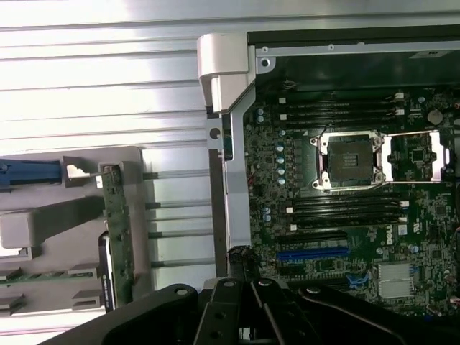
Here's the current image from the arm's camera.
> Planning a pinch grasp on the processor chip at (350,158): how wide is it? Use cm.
5.7
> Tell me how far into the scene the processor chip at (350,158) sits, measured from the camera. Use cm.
36.0
